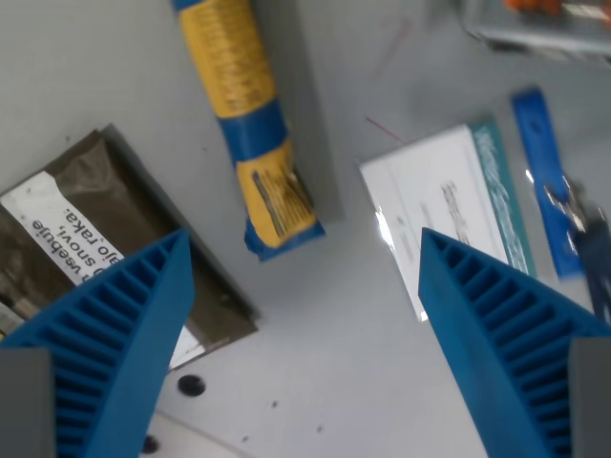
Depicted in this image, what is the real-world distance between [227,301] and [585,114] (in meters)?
0.216

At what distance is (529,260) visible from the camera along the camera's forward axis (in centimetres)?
32.9

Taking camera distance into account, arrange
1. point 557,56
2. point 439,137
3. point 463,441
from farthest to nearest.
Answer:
1. point 463,441
2. point 439,137
3. point 557,56

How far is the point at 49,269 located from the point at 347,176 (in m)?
0.176

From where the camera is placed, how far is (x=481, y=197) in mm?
314

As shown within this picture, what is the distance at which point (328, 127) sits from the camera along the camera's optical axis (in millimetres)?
300

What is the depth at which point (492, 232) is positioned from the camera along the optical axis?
12.67 inches

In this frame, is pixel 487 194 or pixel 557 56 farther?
pixel 487 194

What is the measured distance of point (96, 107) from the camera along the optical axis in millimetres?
296

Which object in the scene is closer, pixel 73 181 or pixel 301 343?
pixel 73 181

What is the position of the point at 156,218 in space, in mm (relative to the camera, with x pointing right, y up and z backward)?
(-83, 9, -315)

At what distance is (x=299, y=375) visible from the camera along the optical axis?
0.367 metres

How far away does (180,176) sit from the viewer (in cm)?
31.1

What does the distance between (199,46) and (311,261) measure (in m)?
0.135

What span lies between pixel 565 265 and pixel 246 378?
203mm

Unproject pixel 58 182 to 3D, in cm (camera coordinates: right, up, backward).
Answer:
(-13.2, 2.8, -30.7)

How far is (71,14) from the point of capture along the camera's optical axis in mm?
278

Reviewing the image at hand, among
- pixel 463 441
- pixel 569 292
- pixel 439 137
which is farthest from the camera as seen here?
pixel 463 441

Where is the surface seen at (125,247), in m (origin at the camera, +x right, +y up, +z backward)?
(-0.102, -0.007, -0.322)

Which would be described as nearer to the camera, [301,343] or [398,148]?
[398,148]

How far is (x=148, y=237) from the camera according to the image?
0.317 m

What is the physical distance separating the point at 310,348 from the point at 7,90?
0.220m

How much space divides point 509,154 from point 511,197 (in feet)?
0.081
